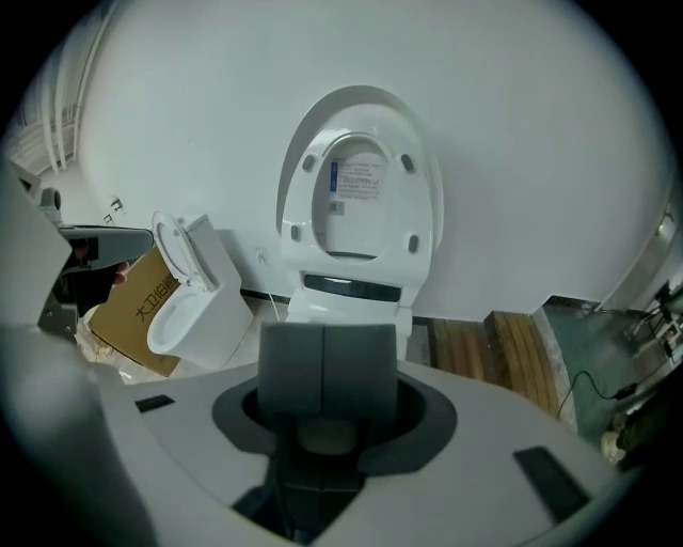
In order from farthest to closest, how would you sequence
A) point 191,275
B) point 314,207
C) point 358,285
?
point 191,275, point 358,285, point 314,207

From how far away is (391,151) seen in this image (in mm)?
291

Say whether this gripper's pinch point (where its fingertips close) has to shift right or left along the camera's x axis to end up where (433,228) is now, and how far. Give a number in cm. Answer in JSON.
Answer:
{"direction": "right", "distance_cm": 22.3}

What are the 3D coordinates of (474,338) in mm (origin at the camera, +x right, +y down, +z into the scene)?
(746, 337, 695)

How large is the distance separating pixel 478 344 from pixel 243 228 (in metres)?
1.35

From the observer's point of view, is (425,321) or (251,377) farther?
(425,321)

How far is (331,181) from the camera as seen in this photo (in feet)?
1.31

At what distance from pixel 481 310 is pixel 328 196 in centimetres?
96.3

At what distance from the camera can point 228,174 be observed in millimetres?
517

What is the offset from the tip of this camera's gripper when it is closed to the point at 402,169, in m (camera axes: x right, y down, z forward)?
(0.147, -0.284, 0.190)

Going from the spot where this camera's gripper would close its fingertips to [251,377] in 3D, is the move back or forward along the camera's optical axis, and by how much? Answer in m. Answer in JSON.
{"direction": "back", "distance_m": 0.035}

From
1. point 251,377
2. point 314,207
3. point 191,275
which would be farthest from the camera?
point 191,275

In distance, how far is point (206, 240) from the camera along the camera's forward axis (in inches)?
23.15

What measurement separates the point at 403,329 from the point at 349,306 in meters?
0.18

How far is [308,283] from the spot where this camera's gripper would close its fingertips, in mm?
413

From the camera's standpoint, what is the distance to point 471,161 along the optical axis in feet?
1.07

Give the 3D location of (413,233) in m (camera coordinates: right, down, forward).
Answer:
(0.170, -0.096, 0.335)

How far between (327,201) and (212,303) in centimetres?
70.5

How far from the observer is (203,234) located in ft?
1.85

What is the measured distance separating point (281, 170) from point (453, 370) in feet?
3.35

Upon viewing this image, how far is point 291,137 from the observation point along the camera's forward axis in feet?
1.03

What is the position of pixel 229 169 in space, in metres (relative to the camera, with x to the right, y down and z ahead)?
(-0.426, -0.424, 0.500)

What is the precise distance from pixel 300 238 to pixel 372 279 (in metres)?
0.22

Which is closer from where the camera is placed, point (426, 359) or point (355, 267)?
point (355, 267)

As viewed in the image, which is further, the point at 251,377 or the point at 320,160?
the point at 320,160

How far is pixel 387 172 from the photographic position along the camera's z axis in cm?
34.9

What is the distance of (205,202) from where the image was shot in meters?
0.63
